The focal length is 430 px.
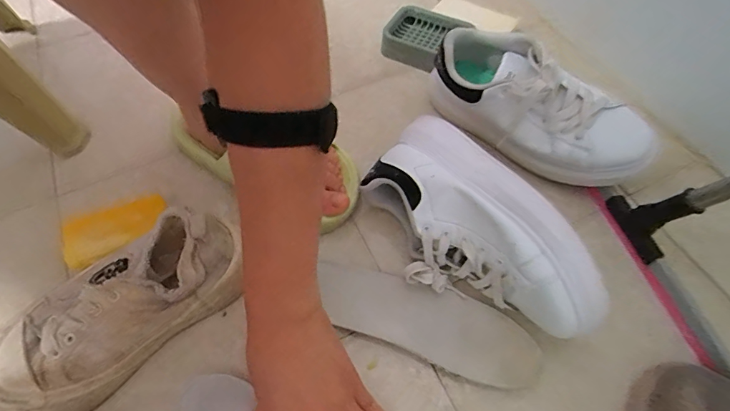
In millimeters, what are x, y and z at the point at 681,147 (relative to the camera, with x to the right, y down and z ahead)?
(395, -72, 534)

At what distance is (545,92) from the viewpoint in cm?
45.4

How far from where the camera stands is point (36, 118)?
0.476 metres

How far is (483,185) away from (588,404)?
0.709 ft

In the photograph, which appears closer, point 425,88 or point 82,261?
point 82,261

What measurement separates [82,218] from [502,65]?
50.8 centimetres

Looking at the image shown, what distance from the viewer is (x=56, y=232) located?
18.60 inches

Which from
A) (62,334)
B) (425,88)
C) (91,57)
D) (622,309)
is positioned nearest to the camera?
(62,334)

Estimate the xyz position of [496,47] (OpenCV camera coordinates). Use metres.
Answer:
(0.156, -0.187, 0.507)

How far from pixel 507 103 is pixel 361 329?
28.4cm

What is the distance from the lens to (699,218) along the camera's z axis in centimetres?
50.8

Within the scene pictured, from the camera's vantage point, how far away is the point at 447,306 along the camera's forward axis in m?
0.422

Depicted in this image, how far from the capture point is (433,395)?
1.273 ft

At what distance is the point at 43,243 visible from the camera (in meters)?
0.466

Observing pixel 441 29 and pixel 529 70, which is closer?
pixel 529 70

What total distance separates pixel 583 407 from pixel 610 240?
0.179 meters

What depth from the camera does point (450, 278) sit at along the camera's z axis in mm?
441

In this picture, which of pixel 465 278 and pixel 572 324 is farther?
pixel 465 278

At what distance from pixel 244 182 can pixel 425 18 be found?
466 millimetres

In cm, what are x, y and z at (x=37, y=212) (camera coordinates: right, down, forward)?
(-37.6, 0.8, 49.2)

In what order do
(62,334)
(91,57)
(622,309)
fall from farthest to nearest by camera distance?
(91,57) → (622,309) → (62,334)

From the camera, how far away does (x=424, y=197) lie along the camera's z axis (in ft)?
1.354

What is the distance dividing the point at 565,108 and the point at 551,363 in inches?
10.21
